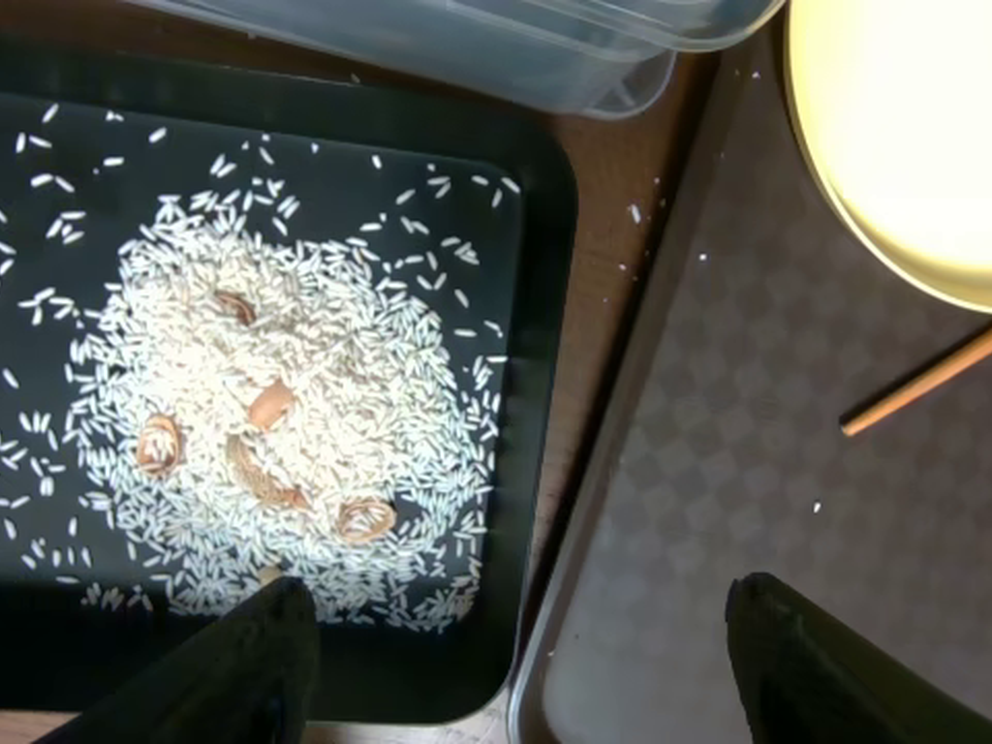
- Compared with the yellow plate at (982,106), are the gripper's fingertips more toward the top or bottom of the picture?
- bottom
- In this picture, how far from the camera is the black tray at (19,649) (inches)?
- 8.7 inches
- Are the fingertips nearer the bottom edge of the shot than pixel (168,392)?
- yes
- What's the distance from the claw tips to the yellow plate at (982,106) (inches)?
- 9.8 inches
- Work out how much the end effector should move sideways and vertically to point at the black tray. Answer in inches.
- left 6.5 inches, then down 4.2 inches
